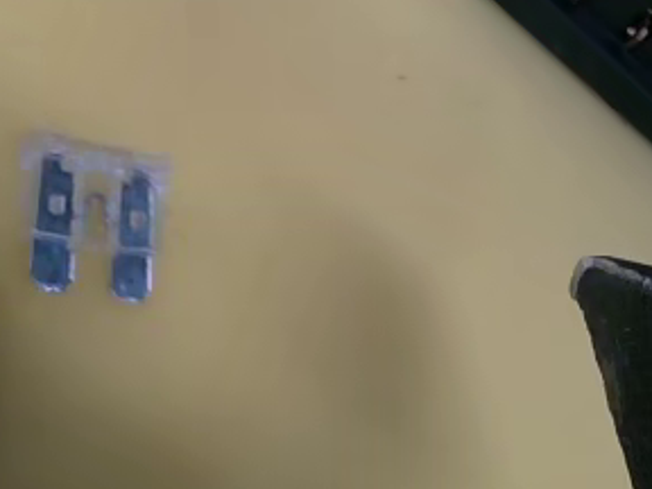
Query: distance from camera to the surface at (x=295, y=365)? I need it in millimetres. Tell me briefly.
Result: From where the picture was taken, the surface at (x=295, y=365) is about 116 mm away.
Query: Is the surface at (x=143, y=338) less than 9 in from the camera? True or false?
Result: True.
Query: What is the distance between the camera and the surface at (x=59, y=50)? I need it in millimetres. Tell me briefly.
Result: Looking through the camera, the surface at (x=59, y=50) is about 113 mm away.
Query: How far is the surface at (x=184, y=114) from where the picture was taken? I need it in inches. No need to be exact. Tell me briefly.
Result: The surface at (x=184, y=114) sits 5 in from the camera.
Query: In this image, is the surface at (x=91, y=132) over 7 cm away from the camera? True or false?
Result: True.
